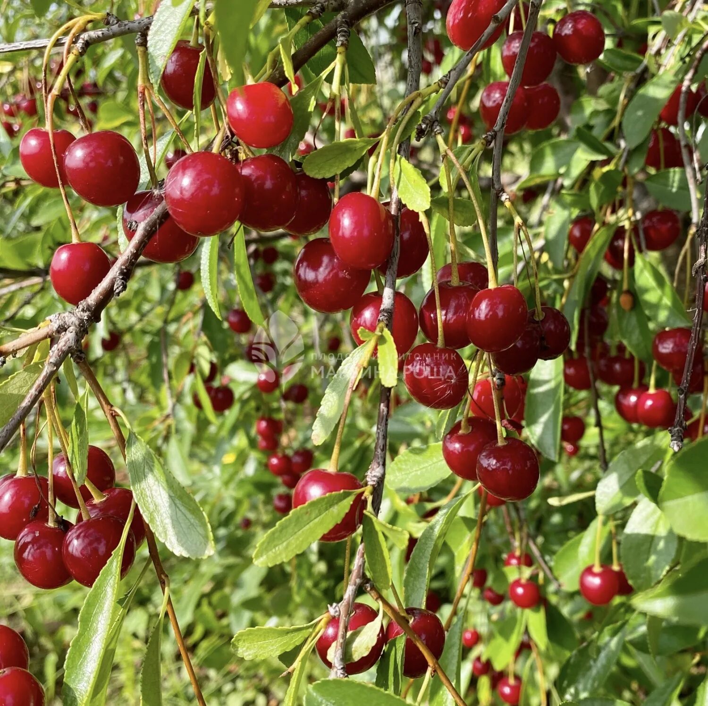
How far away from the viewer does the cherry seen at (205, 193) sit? Around 206 mm.
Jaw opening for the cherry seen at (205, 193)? About 17 mm.
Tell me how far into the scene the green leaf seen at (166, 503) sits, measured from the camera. About 208 mm from the camera.
